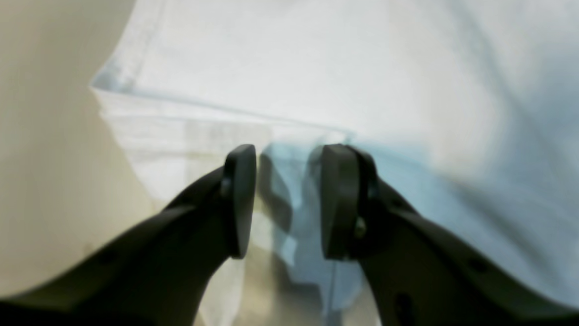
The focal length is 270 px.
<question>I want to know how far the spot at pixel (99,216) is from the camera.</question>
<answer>165 mm</answer>
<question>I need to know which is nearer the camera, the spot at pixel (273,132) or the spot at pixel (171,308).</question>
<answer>The spot at pixel (171,308)</answer>
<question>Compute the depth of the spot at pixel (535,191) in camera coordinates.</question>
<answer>111 mm</answer>
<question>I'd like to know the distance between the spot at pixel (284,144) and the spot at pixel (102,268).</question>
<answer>96 mm</answer>
